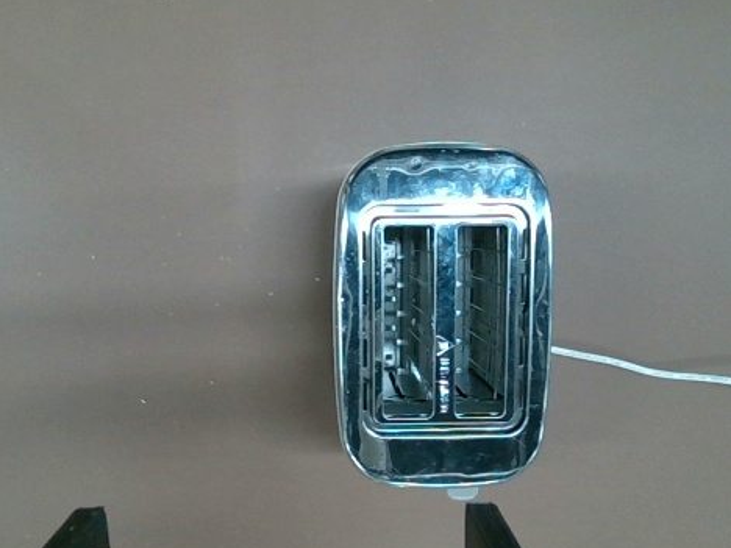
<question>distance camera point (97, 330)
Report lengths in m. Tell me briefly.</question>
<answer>The scene depth at point (97, 330) is 0.595 metres.</answer>
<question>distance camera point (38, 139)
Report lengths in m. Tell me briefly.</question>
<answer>The scene depth at point (38, 139) is 0.580 metres.</answer>
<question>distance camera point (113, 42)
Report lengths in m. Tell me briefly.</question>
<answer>The scene depth at point (113, 42) is 0.579 metres.</answer>
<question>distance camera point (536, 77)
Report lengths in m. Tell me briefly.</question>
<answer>The scene depth at point (536, 77) is 0.604 metres.</answer>
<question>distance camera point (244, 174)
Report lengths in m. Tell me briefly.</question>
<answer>The scene depth at point (244, 174) is 0.594 metres.</answer>
